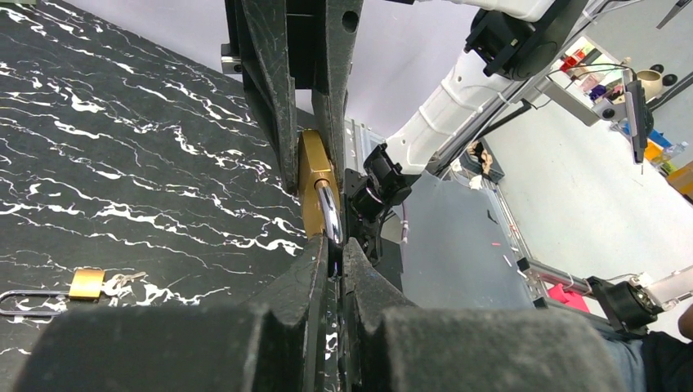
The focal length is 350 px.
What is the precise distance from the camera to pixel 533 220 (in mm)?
2581

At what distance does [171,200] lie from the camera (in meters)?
0.482

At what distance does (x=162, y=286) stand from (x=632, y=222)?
2520 millimetres

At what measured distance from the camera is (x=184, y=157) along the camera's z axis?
53.9 centimetres

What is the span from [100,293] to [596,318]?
3.399 feet

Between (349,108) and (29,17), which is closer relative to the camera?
(29,17)

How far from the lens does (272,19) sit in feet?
0.512

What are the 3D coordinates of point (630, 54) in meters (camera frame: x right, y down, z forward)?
(2.175, -1.087, 2.614)

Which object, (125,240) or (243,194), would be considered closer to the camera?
(125,240)

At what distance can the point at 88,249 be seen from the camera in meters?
0.389

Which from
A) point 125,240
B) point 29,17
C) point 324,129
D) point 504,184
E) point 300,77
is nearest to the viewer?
point 324,129

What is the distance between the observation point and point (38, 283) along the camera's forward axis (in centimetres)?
34.6

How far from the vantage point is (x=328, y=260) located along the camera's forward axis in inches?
4.66

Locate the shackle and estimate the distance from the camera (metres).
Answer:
[330, 214], 0.143 metres

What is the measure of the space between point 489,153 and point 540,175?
1.430 ft

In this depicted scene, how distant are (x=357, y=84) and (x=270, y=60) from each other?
0.672 meters

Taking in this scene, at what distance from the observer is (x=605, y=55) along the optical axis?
2788mm

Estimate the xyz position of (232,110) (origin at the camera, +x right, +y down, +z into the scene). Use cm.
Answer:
(-20.3, -16.8, 66.6)
